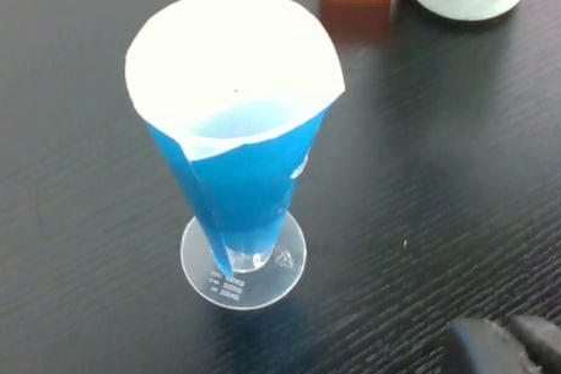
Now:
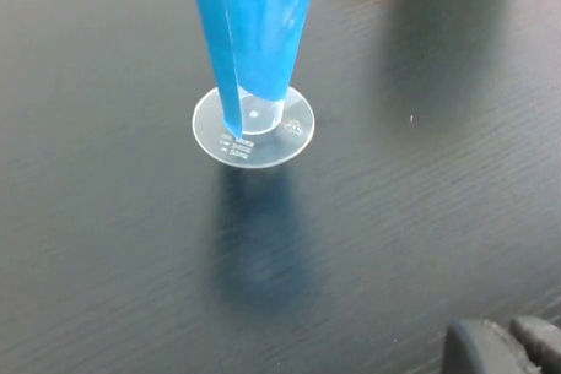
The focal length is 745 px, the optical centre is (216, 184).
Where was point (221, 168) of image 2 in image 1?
[213, 310]
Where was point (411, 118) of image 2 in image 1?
[405, 243]
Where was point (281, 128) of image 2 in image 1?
[272, 262]
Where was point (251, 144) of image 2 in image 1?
[241, 283]
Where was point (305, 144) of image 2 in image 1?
[296, 279]
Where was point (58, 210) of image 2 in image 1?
[49, 369]
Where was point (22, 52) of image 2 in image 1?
[1, 162]
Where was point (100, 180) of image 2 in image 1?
[89, 330]
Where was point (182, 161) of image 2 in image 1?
[172, 303]
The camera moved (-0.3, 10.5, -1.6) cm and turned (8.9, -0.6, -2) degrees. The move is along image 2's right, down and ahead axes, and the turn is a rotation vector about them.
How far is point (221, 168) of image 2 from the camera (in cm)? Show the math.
In image 1: (213, 310)
Lens distortion: small
Corrected for the turn = (213, 310) rotated by (-8.9, 0.6, 2) degrees = (214, 433)
Shift in y = 433 − 168 = 265 px
Pixels from centre = 433 − 184 = 249 px
Depth = (focal length × move down − pixels from centre × move ahead) ÷ shift = (745 × 10.5 − 249 × (-1.6)) ÷ 265 = (7822.5 − (-398.4)) ÷ 265 = 8220.9 ÷ 265 = 31.0 cm
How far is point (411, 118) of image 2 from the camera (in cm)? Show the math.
In image 1: (405, 243)
Lens distortion: small
Corrected for the turn = (405, 243) rotated by (-8.9, 0.6, 2) degrees = (414, 369)
Shift in y = 369 − 118 = 251 px
Pixels from centre = 369 − 184 = 185 px
Depth = (focal length × move down − pixels from centre × move ahead) ÷ shift = (745 × 10.5 − 185 × (-1.6)) ÷ 251 = (7822.5 − (-296)) ÷ 251 = 8118.5 ÷ 251 = 32.3 cm
